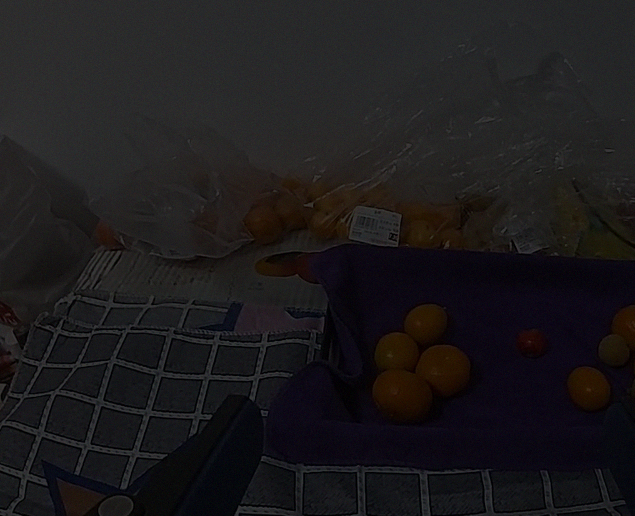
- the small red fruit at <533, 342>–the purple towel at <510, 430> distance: 10.8 centimetres.
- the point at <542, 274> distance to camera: 45.3 centimetres.
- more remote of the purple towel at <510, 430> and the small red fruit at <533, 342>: The small red fruit.
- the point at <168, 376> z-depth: 40.3 centimetres.
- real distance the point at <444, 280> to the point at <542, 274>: 9.6 centimetres.
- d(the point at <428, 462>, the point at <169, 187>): 29.3 centimetres.
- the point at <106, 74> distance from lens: 57.2 centimetres.
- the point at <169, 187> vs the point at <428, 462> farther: The point at <169, 187>.
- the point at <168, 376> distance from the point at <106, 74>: 38.7 centimetres.
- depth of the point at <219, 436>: 9.5 centimetres.
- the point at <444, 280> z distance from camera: 46.7 centimetres.
